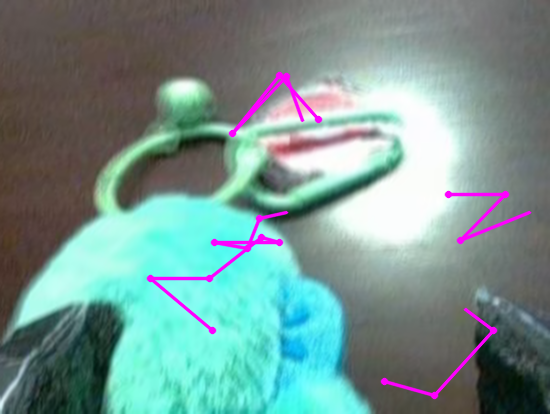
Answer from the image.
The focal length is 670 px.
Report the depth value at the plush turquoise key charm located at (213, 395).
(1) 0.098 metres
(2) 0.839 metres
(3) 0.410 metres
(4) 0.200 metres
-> 1
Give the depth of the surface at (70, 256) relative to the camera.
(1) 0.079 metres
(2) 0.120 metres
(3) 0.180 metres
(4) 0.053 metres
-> 2
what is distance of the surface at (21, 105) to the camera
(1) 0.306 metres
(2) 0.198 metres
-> 2
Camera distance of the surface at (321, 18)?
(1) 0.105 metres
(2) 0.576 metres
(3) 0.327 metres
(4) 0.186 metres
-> 4
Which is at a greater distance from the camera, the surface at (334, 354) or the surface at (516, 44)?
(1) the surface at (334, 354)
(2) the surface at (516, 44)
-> 2
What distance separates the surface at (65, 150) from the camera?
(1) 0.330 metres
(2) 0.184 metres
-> 2
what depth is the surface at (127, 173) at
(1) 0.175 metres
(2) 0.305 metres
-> 1
